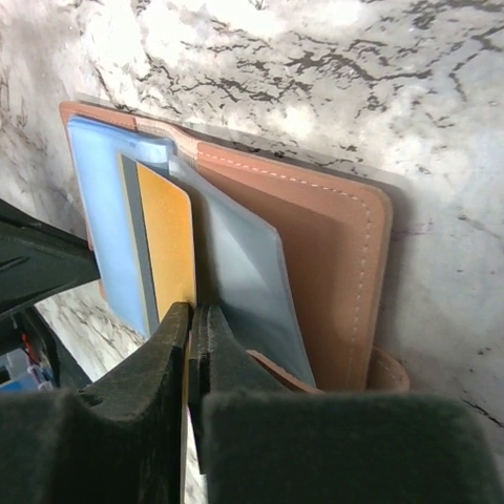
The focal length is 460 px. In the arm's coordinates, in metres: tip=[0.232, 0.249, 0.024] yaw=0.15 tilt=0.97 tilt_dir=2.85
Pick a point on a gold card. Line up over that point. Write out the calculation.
Gold card: at (167, 236)
Spot straight below the gripper: (228, 296)
Error right in the image ≈ -0.021 m
Error up in the image ≈ 0.018 m
Image right, in the arm's axes = (cos(yaw), sin(yaw)) = (cos(0.15), sin(0.15)) = (0.989, 0.149)
Image up, in the arm's axes = (-sin(yaw), cos(yaw)) = (-0.149, 0.989)
Move = error right · image right + error up · image up = -0.021 · (0.989, 0.149) + 0.018 · (-0.149, 0.989) = (-0.023, 0.015) m
New position = tip + move = (0.232, 0.249) + (-0.023, 0.015) = (0.209, 0.264) m
Length of the move = √((-0.023)² + 0.015²) = 0.027 m
Lined up already (within 0.02 m)? 0.027 ≥ 0.02, so no
